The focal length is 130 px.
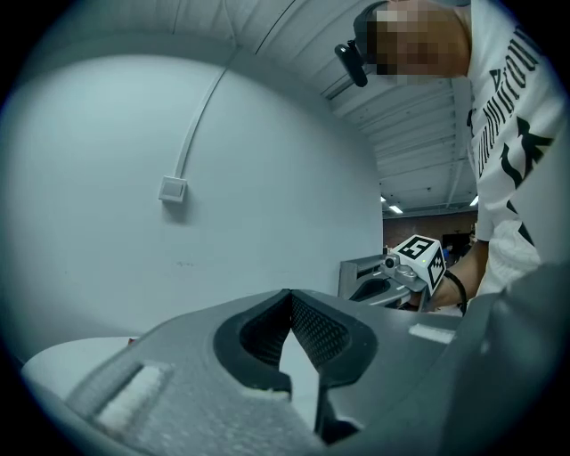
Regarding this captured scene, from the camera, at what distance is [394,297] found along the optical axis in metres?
0.153

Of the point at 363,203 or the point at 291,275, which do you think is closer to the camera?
the point at 291,275

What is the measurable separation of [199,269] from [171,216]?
0.232 metres

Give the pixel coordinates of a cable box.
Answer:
(174, 189)

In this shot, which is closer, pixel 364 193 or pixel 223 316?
pixel 223 316

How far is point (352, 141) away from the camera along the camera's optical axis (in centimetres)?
123.0

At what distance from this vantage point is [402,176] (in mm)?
2458

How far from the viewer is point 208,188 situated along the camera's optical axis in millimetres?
502

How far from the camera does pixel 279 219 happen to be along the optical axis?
2.238 feet

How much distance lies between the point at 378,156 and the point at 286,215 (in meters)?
2.308

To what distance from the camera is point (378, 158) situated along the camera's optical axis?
1.946 metres

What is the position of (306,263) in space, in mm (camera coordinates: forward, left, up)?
(776, -120, -219)

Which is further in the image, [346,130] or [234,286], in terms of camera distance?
[346,130]

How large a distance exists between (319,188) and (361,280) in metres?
0.741

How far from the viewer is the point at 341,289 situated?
93.2 centimetres

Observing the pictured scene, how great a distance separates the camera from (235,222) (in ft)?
1.841

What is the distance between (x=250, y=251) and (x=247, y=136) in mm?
572

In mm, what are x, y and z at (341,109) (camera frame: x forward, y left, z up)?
(1006, -531, 1129)
